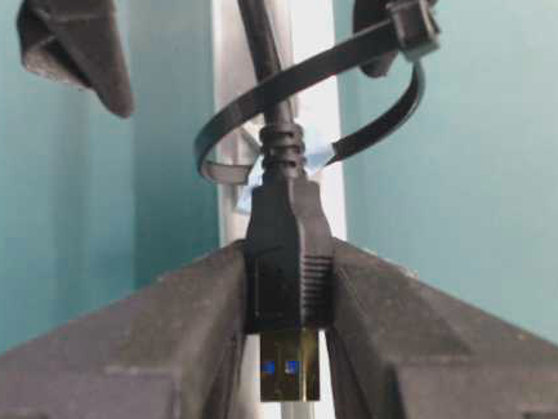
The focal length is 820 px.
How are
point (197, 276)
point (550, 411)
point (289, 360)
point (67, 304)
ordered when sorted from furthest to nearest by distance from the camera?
point (67, 304) → point (289, 360) → point (197, 276) → point (550, 411)

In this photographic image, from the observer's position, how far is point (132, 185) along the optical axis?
21.6cm

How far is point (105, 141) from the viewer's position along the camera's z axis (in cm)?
21.8

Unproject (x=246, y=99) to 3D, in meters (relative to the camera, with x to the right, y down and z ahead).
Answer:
(-0.006, -0.021, 0.159)

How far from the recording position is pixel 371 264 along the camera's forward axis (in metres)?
0.129

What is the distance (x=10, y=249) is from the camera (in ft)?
0.689

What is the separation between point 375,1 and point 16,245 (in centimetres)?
12.0

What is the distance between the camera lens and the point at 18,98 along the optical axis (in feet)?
0.714

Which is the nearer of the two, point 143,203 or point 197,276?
point 197,276

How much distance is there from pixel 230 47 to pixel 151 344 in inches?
5.16

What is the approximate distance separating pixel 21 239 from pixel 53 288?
0.015 meters

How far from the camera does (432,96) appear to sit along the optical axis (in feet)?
0.758

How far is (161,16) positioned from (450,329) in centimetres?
15.8

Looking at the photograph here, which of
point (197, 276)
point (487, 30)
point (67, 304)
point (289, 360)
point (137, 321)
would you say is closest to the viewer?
point (137, 321)

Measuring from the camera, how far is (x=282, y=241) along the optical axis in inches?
5.66

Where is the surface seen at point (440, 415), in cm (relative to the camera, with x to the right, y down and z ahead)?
(1.4, 1.8, 7.3)

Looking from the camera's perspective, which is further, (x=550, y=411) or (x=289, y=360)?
(x=289, y=360)

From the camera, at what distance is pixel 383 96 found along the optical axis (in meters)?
0.228

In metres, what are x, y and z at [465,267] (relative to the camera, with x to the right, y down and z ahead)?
(0.050, 0.016, 0.222)

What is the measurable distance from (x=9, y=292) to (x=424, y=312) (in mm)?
139

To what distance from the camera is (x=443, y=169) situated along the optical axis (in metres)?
0.227

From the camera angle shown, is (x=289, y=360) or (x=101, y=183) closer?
(x=289, y=360)

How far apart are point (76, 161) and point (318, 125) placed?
0.068m
